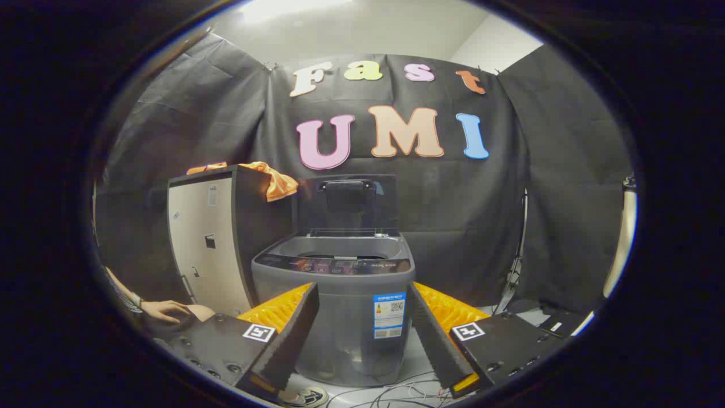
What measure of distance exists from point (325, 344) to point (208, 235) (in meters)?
0.411

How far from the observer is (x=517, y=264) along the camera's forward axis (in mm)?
805

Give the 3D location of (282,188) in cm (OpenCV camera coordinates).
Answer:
(-23.6, -5.3, 51.8)

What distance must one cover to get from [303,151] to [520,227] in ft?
3.961

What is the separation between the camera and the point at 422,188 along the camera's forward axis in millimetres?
776

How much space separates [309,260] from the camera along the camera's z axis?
14.73 inches

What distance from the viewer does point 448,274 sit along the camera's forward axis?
76.4 cm

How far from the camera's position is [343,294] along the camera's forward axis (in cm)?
29.9

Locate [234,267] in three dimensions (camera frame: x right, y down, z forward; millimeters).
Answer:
(-296, 162, 334)

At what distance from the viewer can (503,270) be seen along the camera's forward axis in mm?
746

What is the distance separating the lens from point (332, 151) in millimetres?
818

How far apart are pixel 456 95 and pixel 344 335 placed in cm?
122.7

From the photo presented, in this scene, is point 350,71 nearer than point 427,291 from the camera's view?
No

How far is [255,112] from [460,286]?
150.3 centimetres

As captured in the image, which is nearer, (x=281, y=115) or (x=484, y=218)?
(x=484, y=218)

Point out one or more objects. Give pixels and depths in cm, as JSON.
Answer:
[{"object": "label", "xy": [388, 314], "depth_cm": 29.6}, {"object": "washer", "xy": [340, 296], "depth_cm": 29.9}, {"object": "square marker", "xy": [259, 333], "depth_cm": 5.4}, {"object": "cabinet", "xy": [211, 239], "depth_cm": 33.6}]

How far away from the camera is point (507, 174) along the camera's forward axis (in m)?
0.731

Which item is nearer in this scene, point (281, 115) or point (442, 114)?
point (442, 114)
